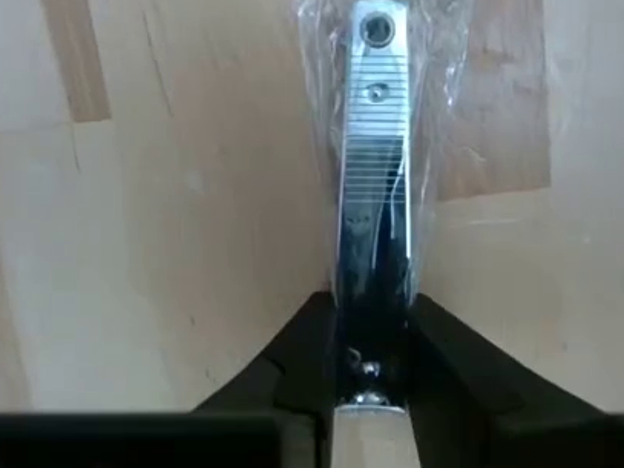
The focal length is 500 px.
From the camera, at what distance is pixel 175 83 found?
0.340ft

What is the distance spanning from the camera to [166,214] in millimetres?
109

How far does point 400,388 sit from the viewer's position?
0.320 ft

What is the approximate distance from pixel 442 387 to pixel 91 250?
0.264 feet

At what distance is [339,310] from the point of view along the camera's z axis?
9.9cm

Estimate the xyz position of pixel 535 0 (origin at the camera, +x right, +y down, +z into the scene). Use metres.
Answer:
(0.045, -0.047, 0.098)

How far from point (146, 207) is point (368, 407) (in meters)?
0.06

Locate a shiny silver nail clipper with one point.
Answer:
(371, 180)

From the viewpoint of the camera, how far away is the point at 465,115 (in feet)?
0.34

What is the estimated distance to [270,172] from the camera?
106mm

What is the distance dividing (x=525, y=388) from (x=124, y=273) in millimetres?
85

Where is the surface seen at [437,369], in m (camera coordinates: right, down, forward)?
(0.019, 0.020, 0.075)

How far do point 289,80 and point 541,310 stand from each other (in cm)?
7.5

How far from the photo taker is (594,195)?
105 millimetres

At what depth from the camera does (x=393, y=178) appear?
0.316 ft
